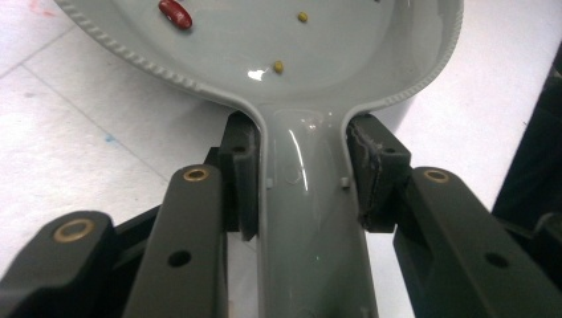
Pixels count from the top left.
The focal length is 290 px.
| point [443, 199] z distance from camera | 0.067 metres |
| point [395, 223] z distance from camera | 0.083 metres |
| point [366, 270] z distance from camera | 0.078 metres |
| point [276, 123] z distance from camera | 0.094 metres |
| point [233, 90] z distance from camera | 0.110 metres |
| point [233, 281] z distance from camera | 0.109 metres |
